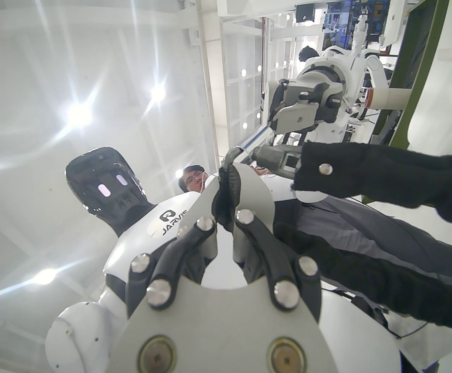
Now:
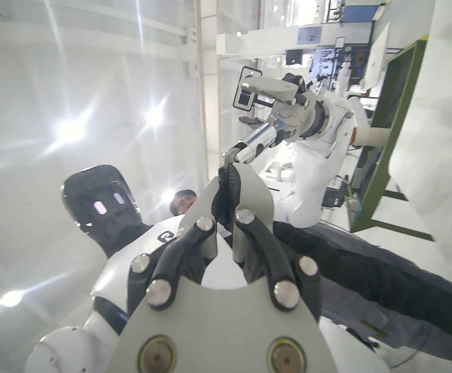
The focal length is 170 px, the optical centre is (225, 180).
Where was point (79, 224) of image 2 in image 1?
[87, 207]
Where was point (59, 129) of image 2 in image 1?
[66, 115]
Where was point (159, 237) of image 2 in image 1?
[162, 216]
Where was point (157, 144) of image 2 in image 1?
[164, 122]
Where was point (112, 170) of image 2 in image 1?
[113, 152]
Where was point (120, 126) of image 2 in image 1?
[125, 106]
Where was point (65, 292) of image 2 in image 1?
[94, 266]
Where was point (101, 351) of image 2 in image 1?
[114, 322]
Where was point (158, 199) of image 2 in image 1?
[171, 177]
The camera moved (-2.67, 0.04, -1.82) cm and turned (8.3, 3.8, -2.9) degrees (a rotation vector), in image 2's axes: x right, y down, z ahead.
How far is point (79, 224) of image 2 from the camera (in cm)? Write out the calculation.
Match in image 1: (87, 207)
Lens distortion: too large to triangulate
Depth ≈ 42.4 cm
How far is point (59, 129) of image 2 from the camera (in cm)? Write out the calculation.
Match in image 1: (66, 115)
Lens distortion: too large to triangulate
Depth ≈ 280.1 cm
